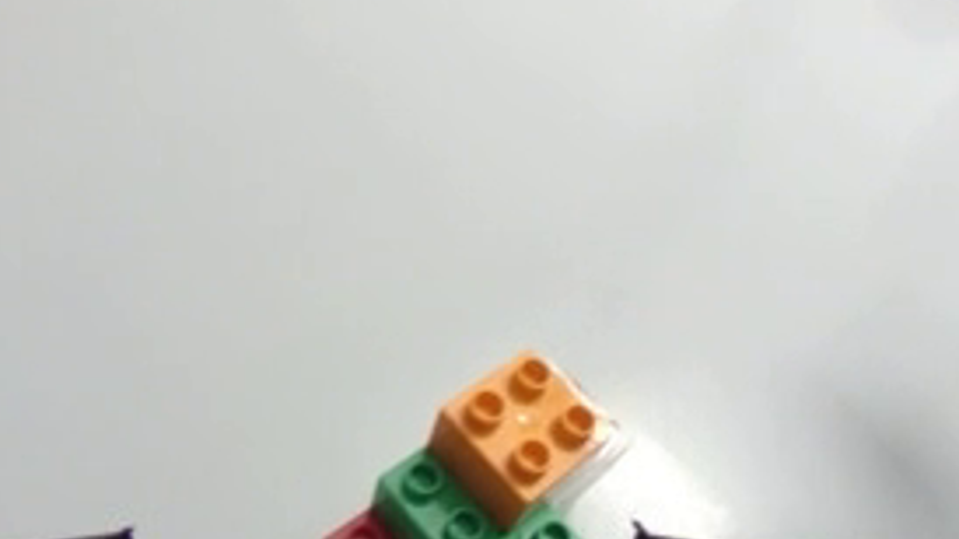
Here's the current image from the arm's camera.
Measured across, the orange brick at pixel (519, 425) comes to 37 millimeters.
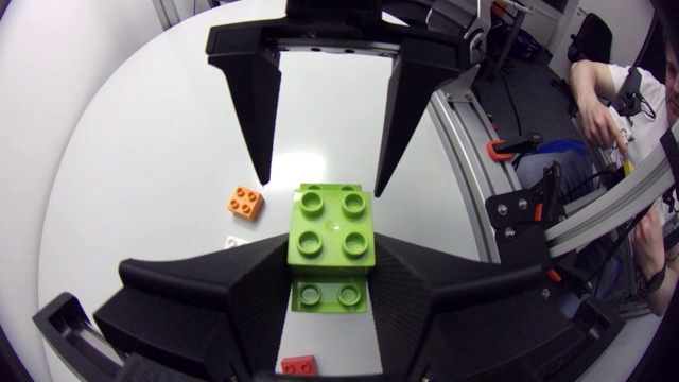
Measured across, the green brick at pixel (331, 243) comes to 31 millimeters.
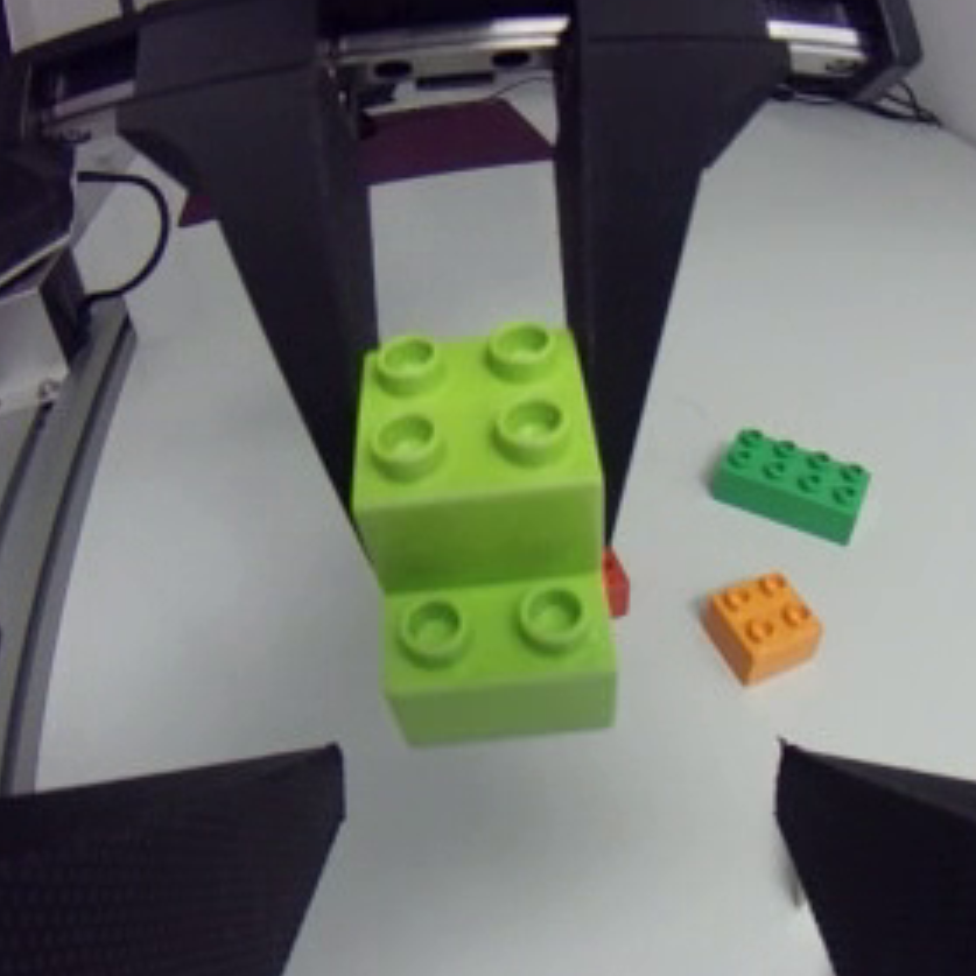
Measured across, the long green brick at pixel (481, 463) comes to 30 millimeters.
